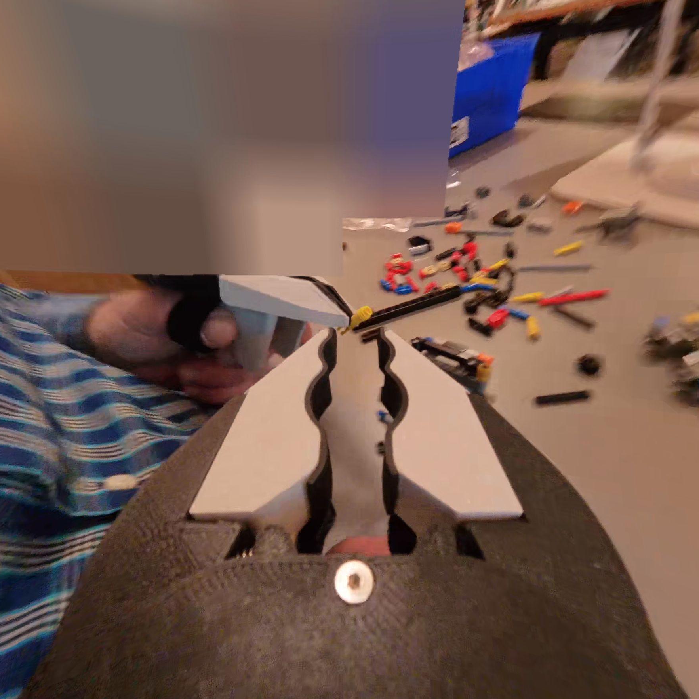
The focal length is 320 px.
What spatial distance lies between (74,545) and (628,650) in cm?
14.1

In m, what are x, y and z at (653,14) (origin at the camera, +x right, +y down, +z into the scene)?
(1.182, -1.299, 1.255)

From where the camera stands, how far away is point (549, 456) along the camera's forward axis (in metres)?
0.172

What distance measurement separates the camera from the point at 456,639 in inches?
1.64

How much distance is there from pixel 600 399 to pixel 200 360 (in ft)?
0.829

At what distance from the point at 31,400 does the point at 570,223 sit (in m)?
0.417

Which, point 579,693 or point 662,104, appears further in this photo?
point 662,104

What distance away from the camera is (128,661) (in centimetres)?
4.1

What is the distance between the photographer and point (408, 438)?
7.8 cm

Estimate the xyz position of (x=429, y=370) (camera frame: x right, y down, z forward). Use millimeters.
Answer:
(26, 7, 104)

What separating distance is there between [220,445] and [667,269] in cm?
33.5

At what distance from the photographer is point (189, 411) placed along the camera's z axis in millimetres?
201

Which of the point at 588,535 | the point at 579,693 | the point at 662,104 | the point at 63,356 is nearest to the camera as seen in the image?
the point at 579,693

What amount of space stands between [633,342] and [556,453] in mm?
102

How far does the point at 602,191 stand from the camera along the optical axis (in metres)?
0.332

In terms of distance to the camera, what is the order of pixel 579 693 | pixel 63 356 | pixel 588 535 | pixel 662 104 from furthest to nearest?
pixel 662 104 > pixel 63 356 > pixel 588 535 > pixel 579 693

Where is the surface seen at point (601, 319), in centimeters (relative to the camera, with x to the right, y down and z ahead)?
(18.2, -2.1, 22.6)

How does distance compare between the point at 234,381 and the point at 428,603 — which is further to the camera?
the point at 234,381

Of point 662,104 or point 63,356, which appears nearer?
point 63,356

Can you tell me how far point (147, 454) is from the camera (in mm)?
146

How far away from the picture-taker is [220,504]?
64 millimetres

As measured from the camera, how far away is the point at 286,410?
0.087 metres

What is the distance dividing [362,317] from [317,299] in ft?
0.074
